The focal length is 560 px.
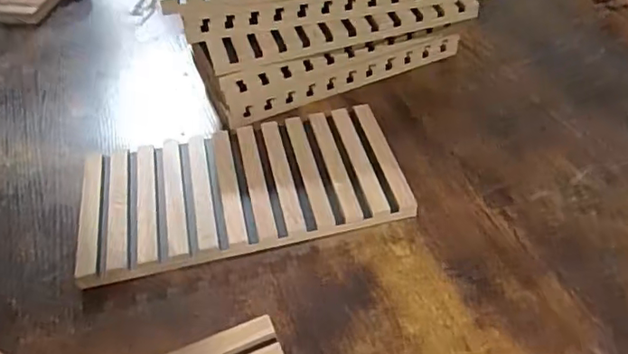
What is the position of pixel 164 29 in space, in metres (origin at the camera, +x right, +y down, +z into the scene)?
(-0.258, -0.254, 0.968)

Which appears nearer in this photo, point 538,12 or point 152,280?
point 152,280

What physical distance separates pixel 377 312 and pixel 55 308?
0.324 m

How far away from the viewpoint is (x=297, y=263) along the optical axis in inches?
24.10

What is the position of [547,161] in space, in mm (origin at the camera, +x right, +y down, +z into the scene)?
(286, -19, 685)

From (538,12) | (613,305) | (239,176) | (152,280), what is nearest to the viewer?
(613,305)

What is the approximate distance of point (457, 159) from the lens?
71.6cm

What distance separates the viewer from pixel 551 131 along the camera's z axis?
2.364 feet

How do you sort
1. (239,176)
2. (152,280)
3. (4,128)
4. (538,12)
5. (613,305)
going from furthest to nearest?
(538,12) → (4,128) → (239,176) → (152,280) → (613,305)

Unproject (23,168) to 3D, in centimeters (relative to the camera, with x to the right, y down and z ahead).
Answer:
(-37.1, -1.1, 73.0)

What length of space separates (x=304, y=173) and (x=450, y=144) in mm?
207

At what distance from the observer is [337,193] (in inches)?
25.62

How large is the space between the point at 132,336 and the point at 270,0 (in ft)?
1.375

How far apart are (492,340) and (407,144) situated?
0.941ft

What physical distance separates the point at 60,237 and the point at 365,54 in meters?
0.448

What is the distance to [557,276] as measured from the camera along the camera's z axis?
57.7cm

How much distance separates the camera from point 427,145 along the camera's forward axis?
735mm

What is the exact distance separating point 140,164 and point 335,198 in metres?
0.261

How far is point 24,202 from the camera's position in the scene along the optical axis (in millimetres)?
690

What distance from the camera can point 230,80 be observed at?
2.352ft

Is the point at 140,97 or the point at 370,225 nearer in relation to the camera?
the point at 370,225

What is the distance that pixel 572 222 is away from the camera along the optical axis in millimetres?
628

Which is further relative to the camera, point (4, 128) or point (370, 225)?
point (4, 128)
